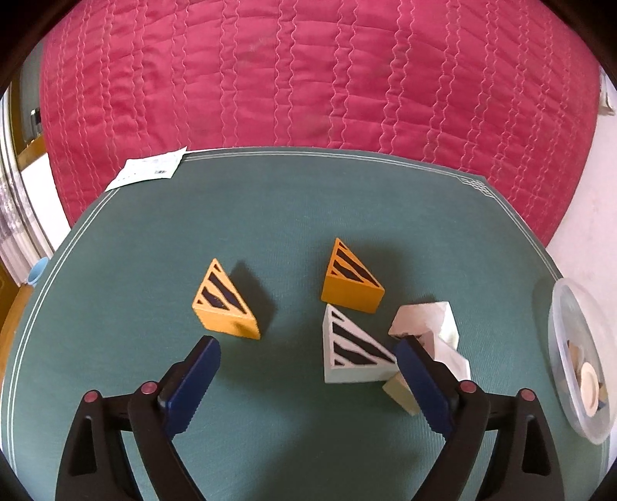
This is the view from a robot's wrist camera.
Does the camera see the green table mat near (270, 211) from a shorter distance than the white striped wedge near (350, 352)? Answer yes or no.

no

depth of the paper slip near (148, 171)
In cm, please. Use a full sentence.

From where the picture was taken, the paper slip near (148, 171) is about 30.7 cm away.

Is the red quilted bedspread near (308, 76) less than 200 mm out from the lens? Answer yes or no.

no

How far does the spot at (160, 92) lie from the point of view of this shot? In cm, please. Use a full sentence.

The spot at (160, 92) lies at roughly 29.0 cm from the camera.

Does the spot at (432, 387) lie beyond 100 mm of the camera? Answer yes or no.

no

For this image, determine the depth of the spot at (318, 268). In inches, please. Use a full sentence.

The estimated depth of the spot at (318, 268) from the camera is 7.8 in.

